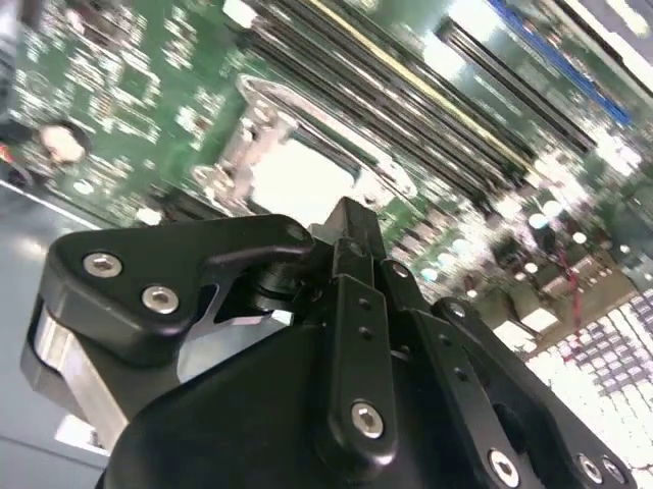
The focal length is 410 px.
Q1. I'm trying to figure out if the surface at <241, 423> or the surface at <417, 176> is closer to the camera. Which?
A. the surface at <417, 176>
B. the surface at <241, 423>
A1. B

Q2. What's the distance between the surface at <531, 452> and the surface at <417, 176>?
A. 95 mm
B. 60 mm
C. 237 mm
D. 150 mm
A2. D

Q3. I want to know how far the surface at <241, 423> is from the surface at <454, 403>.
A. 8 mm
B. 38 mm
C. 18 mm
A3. B

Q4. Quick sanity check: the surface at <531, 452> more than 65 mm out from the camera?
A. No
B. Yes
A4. B

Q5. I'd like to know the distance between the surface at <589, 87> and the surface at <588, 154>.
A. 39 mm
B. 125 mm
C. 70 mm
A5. A

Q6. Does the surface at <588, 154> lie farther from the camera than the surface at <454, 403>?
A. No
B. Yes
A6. B

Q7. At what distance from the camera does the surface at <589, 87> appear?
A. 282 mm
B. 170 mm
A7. B

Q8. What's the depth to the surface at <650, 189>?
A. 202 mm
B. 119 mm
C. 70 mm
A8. A

